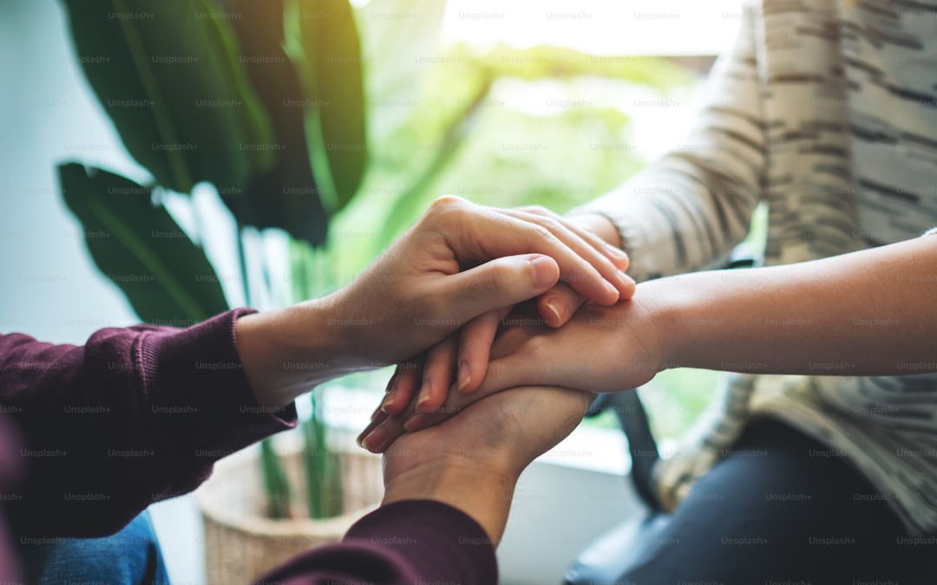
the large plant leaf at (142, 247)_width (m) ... 0.12
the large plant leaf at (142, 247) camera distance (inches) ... 51
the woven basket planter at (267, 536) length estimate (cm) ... 28
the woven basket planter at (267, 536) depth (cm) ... 136
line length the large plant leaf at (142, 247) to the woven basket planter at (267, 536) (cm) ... 44
